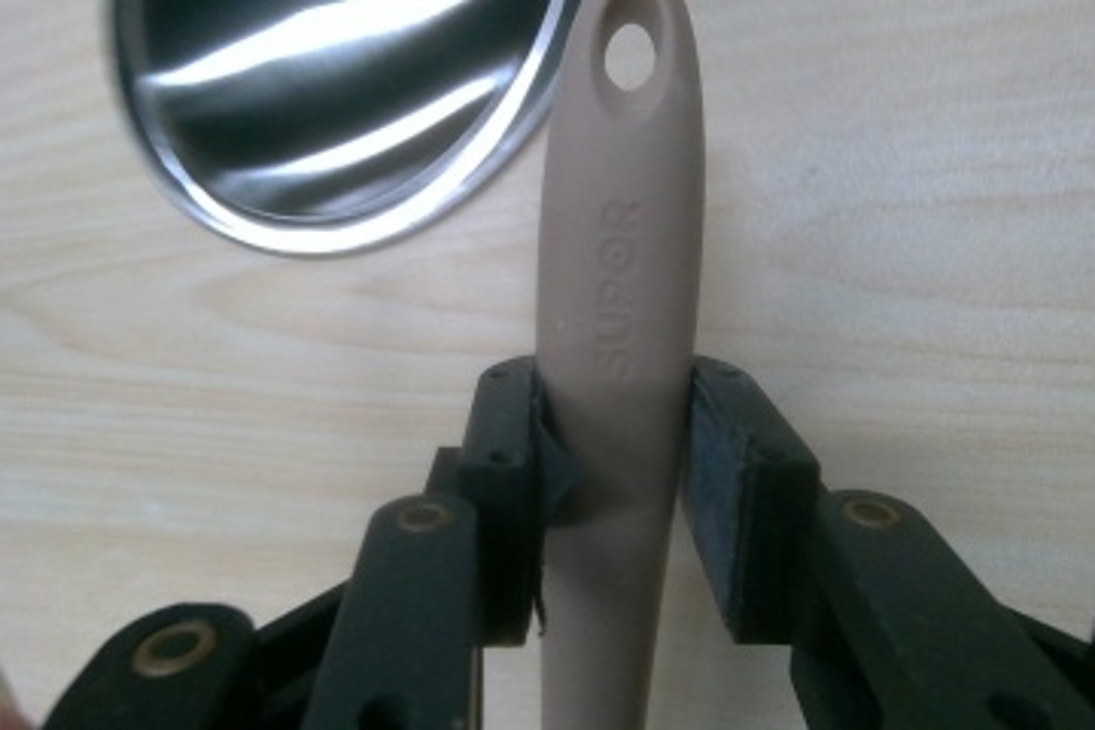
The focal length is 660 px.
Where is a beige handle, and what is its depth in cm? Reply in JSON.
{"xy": [622, 232], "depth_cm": 8.7}
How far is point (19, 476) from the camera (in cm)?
21.7
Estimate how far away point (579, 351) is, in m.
0.09
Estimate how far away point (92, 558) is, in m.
0.21
